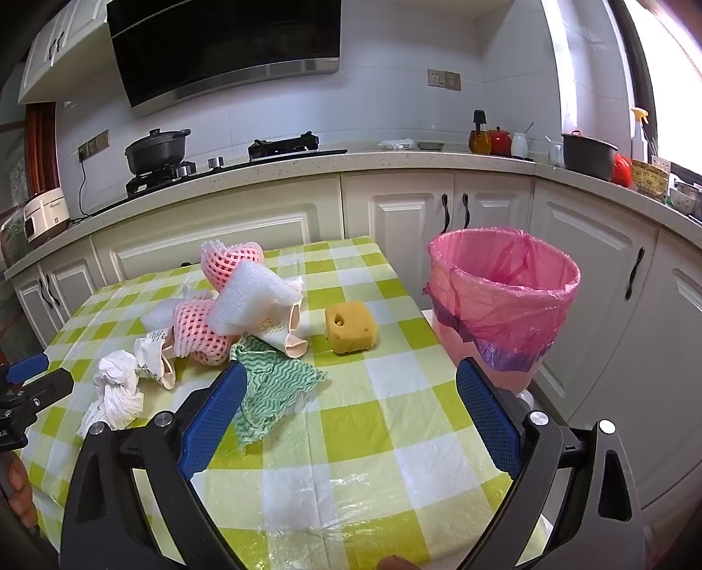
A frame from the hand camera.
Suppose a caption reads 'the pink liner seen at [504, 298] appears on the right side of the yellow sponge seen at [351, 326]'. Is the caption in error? No.
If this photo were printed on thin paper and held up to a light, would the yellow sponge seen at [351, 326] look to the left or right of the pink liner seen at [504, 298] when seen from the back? Right.
